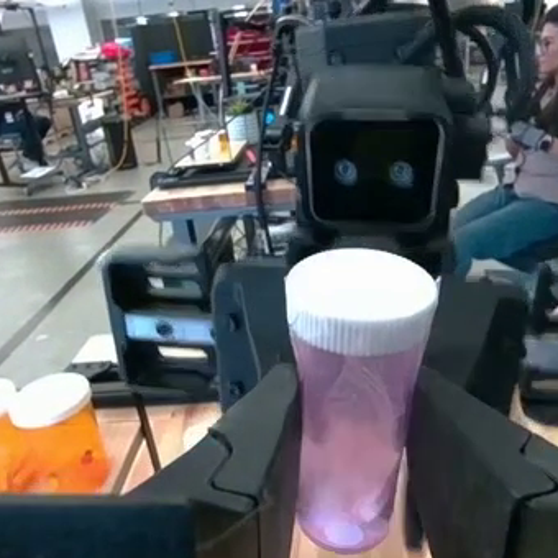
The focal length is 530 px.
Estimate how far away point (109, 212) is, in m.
4.585
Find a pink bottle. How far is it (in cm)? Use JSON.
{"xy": [361, 292], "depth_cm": 9.1}
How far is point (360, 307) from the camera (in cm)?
8.7
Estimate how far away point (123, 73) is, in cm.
560.1
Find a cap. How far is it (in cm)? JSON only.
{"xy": [51, 399], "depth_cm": 31.3}
